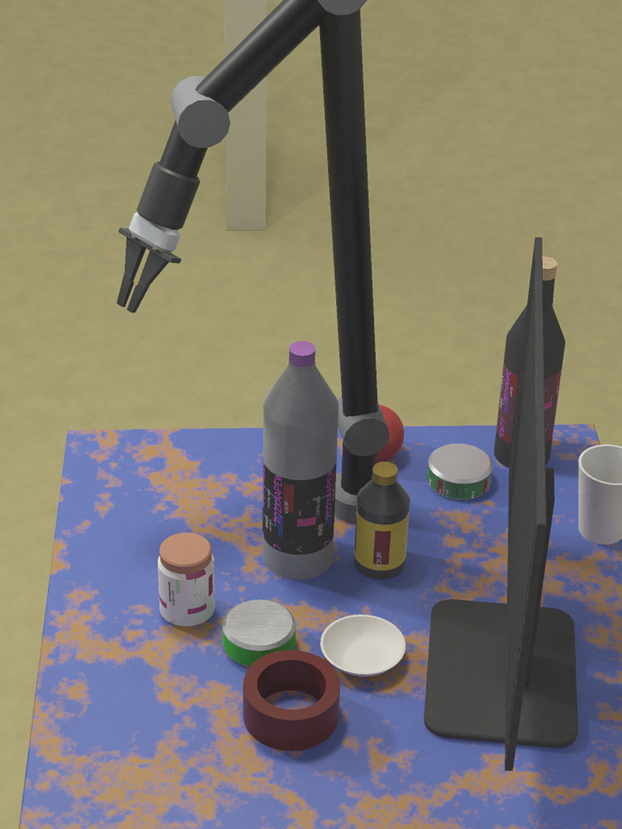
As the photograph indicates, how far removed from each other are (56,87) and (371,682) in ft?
12.579

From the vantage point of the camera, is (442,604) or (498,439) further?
(498,439)

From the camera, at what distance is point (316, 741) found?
1778mm

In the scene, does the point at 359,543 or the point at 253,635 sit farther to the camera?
the point at 359,543

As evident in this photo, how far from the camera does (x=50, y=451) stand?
3745mm

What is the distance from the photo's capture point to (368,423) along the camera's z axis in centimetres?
200.5

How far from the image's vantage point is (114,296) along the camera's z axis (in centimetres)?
429.3

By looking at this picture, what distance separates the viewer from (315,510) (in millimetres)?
1944

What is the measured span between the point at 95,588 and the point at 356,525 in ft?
1.069

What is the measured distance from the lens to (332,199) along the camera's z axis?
1.839 meters

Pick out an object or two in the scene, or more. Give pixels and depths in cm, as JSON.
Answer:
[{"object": "bottle", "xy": [299, 469], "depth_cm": 190.1}]

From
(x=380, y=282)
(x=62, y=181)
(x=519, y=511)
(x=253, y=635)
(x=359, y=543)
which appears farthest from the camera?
(x=62, y=181)

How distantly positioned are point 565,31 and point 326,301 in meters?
2.030

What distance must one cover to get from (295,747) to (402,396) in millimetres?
2231

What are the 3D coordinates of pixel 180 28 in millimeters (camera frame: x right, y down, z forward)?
(-460, -1358, 5745)

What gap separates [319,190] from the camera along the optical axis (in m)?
4.794

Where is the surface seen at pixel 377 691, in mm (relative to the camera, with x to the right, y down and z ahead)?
(76, 314, 1851)

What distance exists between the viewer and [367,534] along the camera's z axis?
6.466 ft
